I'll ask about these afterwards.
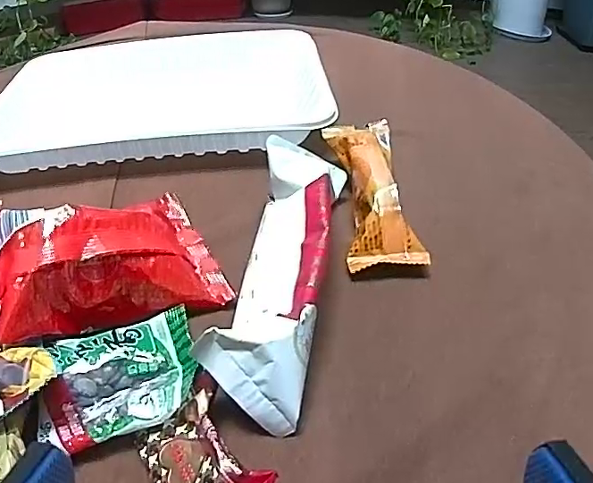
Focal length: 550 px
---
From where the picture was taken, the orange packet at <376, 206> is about 27 cm away.
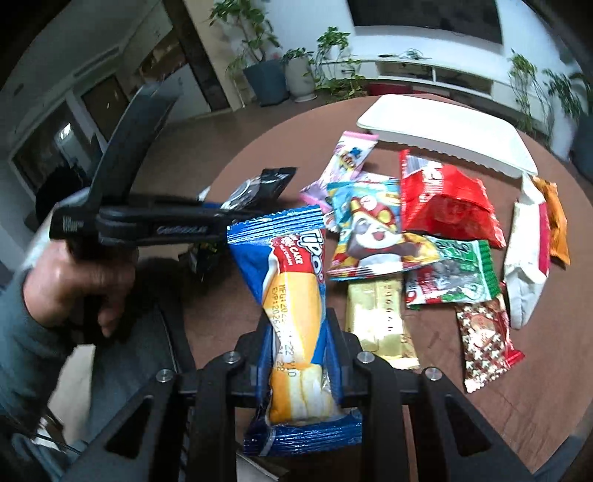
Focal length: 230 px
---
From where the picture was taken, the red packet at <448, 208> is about 14 cm away.
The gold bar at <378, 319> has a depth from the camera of 13 cm.
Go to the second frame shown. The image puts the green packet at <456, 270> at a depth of 13 cm.
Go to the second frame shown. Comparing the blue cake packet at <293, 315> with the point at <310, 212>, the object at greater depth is the point at <310, 212>.
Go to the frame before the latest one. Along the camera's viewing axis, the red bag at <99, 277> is 22 cm out.
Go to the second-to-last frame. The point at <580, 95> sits 162 cm from the camera.
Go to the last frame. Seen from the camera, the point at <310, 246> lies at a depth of 13 cm.
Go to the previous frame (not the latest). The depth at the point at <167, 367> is 22 cm.
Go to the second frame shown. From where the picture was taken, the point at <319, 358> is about 9 cm away.
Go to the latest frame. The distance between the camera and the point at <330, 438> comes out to 8 cm.
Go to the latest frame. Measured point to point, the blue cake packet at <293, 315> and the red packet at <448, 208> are 14 cm apart.
